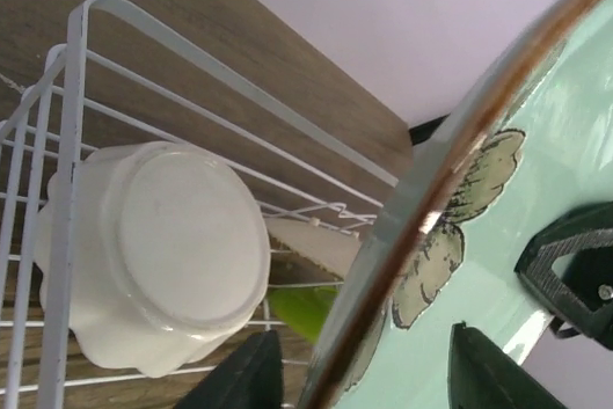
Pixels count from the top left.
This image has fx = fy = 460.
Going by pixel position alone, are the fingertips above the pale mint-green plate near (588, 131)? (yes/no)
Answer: no
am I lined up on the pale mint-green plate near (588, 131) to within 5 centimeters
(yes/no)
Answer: no
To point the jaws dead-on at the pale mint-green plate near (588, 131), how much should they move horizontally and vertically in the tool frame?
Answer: right 0.078 meters; up 0.024 meters
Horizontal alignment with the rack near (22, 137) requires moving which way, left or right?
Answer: left
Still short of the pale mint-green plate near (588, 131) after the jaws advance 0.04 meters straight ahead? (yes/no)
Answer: yes
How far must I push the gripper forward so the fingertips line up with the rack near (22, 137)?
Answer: 0.138 meters
